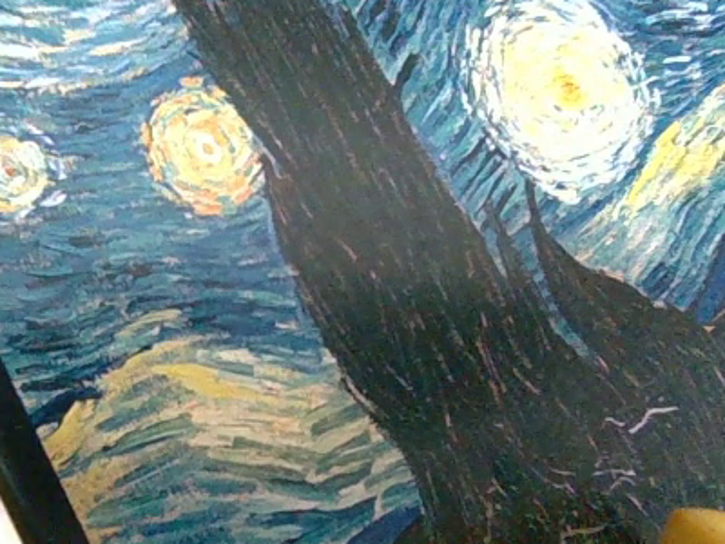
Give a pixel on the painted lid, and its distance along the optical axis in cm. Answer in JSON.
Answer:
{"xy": [450, 207], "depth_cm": 11.2}

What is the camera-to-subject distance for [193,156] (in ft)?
0.337

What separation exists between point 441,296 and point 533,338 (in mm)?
16

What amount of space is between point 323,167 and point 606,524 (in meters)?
0.069

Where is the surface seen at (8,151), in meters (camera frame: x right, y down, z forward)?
(-0.050, -0.017, 0.096)

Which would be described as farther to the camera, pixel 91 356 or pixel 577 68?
pixel 577 68

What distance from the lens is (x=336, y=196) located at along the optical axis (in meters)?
0.108

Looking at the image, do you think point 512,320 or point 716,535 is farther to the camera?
point 512,320

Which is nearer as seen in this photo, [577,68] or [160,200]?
[160,200]

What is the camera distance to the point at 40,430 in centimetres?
9.2

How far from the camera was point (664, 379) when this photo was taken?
119 millimetres

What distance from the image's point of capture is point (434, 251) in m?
0.111

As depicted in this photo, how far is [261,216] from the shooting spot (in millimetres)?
105

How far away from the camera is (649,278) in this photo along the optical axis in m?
0.121

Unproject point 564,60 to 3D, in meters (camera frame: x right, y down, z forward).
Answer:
(0.033, -0.035, 0.121)

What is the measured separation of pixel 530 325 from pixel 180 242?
0.055 m

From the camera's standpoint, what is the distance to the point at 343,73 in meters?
0.111
